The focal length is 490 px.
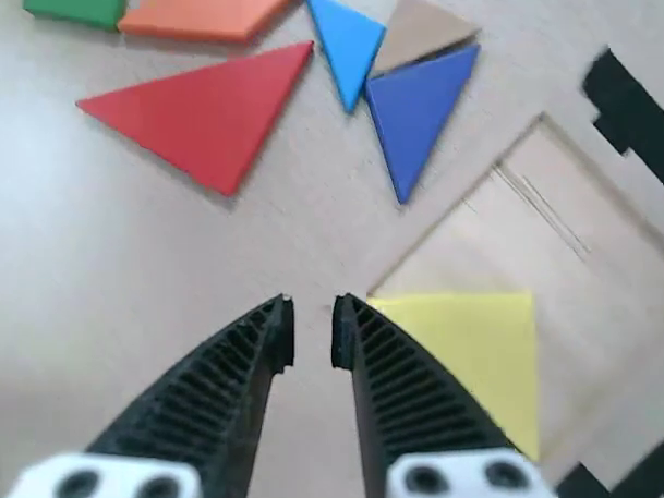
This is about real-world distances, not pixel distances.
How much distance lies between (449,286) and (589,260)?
0.193 ft

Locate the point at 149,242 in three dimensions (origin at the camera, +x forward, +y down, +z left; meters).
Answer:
(0.204, -0.003, 0.075)

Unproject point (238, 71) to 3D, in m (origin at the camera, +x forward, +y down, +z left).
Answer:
(0.196, -0.071, 0.037)

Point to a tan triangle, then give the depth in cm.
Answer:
[424,29], 19.6 cm

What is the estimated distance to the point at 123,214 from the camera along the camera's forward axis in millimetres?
203

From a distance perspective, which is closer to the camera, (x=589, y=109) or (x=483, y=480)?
(x=483, y=480)

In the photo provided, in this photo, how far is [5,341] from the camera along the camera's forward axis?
20.6 centimetres

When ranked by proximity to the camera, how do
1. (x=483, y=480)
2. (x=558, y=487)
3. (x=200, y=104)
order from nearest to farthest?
(x=483, y=480), (x=200, y=104), (x=558, y=487)

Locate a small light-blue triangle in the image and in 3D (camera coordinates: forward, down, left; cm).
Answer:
(346, 40), at (19.4, -8.2, -0.6)

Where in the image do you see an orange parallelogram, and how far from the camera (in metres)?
[201,13], 0.191 metres

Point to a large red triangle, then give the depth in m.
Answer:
[206,111], 0.197 m

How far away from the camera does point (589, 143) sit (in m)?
0.204

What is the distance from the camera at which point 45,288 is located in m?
0.204

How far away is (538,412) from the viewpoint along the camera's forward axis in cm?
21.3

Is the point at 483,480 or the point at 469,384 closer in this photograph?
the point at 483,480

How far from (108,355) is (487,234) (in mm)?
166

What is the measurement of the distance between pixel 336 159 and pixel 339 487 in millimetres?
140

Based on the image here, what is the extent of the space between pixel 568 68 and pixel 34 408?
262 mm

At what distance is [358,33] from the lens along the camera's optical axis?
19.4cm

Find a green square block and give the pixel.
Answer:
[75,4]

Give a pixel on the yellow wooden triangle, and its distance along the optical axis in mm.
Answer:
(473,351), 201 mm

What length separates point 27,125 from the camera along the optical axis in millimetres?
199

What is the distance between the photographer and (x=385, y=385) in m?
0.099
